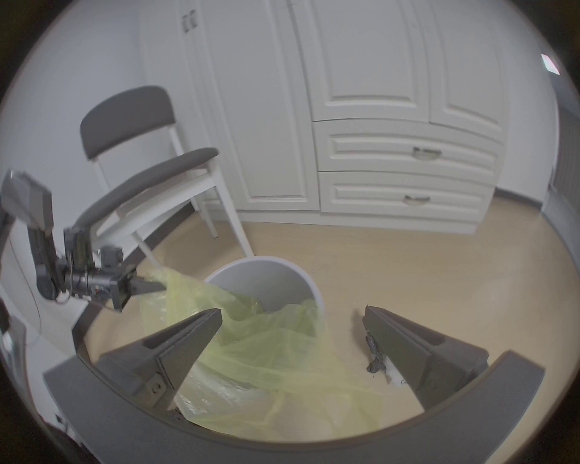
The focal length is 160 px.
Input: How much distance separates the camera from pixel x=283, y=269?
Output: 27.7 centimeters
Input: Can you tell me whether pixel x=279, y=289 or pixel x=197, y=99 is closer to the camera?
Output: pixel x=279, y=289
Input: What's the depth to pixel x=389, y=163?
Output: 46.6 centimeters
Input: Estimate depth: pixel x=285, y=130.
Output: 50.5 centimeters
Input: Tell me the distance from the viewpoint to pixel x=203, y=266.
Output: 64.6 centimeters
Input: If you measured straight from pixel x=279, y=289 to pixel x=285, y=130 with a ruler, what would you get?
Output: 52.3 centimeters
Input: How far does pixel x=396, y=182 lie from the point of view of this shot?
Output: 49.8 centimeters
